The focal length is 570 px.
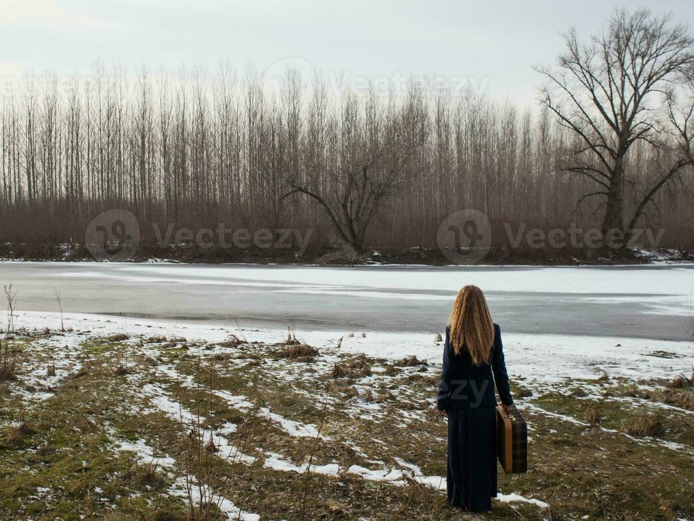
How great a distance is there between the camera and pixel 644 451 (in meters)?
5.73

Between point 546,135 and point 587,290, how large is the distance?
39608 millimetres

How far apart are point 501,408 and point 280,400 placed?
310cm

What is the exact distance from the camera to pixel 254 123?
48.3 metres

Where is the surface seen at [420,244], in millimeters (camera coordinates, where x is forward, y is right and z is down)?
(42194, 5429, -1182)

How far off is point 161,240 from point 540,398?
133 ft

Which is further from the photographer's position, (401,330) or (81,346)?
(401,330)

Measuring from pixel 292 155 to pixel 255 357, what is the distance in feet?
125

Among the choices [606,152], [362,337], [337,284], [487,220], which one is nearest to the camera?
[362,337]

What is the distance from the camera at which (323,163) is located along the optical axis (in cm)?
4399

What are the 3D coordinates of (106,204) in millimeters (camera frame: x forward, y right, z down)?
(50051, -21500, -4961)

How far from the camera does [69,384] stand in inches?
269

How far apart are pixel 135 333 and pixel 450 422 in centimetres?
733

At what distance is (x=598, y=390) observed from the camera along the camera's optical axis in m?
7.47

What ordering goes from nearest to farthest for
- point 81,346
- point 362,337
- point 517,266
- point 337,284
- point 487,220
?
point 81,346 < point 362,337 < point 337,284 < point 517,266 < point 487,220

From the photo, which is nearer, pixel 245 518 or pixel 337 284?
pixel 245 518

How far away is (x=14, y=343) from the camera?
8.41m

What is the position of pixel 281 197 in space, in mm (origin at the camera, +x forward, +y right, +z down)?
(38914, -4527, -4331)

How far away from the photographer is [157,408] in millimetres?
6294

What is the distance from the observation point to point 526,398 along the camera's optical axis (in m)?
7.15

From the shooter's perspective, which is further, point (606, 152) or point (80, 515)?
point (606, 152)

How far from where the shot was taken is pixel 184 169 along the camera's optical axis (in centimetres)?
4868

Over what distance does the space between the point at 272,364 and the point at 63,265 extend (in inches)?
1240
